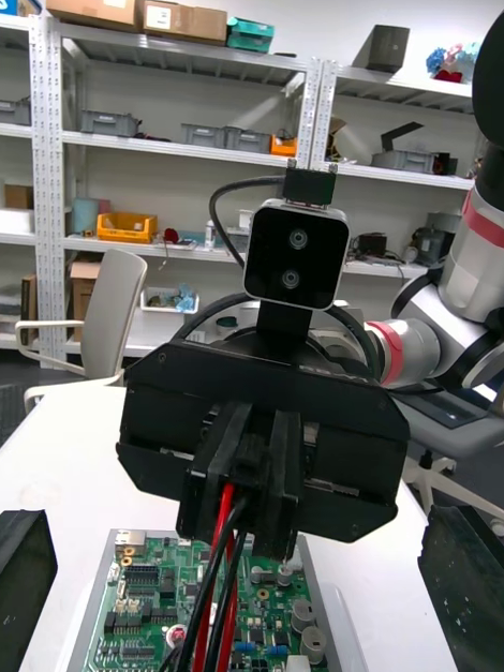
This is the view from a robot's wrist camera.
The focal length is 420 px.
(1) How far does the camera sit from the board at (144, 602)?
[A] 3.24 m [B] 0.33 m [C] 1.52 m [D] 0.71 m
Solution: [B]
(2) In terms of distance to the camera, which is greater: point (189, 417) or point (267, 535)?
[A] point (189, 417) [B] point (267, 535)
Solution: [A]
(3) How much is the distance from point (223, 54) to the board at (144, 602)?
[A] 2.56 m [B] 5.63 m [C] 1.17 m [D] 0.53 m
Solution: [A]
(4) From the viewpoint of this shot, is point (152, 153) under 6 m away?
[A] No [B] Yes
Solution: [B]
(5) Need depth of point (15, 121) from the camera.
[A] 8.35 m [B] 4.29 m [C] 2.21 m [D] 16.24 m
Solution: [C]
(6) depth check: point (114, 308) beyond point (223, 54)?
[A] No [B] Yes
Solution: [A]
